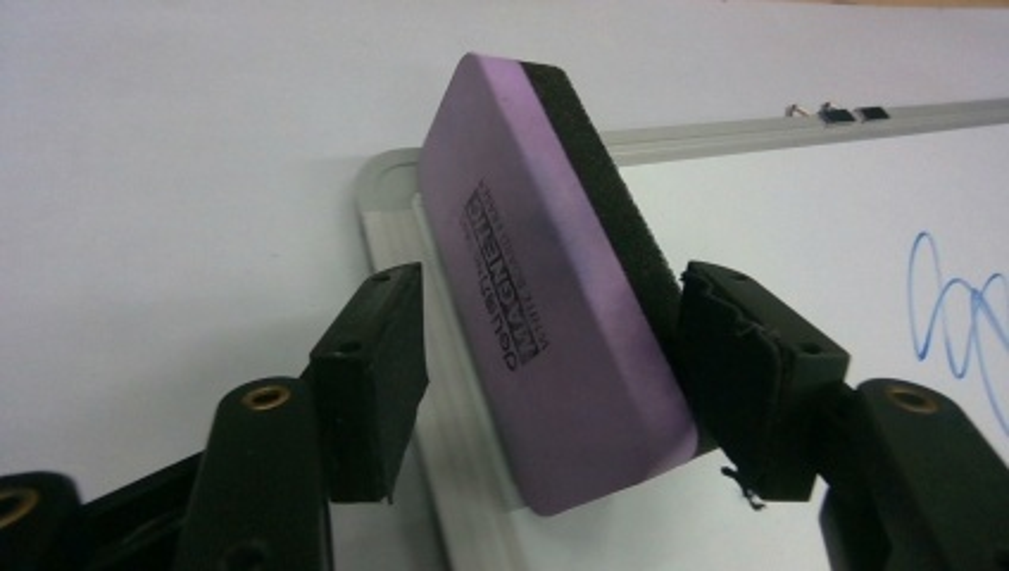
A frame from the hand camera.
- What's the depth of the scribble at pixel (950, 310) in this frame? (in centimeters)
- 20.0 centimeters
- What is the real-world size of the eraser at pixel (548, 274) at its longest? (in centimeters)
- 10.6 centimeters
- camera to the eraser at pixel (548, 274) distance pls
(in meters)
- 0.121 meters
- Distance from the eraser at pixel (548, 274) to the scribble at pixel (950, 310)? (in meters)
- 0.183 meters
